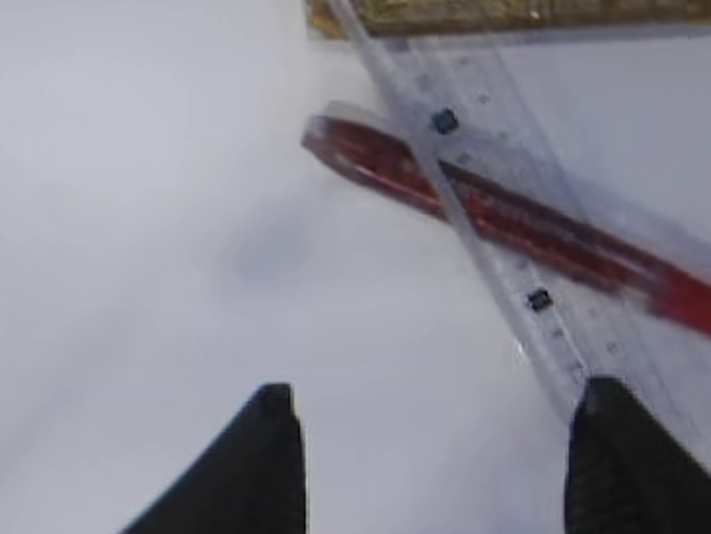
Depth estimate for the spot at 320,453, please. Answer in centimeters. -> 26.4
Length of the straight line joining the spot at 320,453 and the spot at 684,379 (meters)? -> 0.101
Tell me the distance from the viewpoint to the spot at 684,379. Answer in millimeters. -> 257
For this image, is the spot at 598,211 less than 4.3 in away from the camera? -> No.
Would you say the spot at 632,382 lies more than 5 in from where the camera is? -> Yes.
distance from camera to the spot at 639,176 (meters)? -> 0.242
